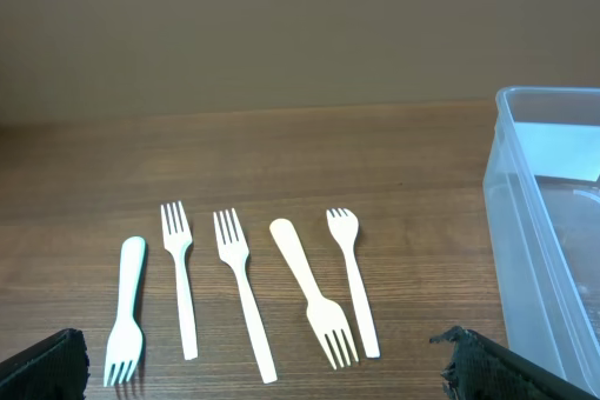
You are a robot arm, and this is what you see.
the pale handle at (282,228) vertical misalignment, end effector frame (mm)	down by 105
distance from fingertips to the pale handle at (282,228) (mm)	276
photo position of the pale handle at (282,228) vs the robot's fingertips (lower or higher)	higher
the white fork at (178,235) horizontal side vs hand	left
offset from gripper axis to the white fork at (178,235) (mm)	left by 92, then down by 113
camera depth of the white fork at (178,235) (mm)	375
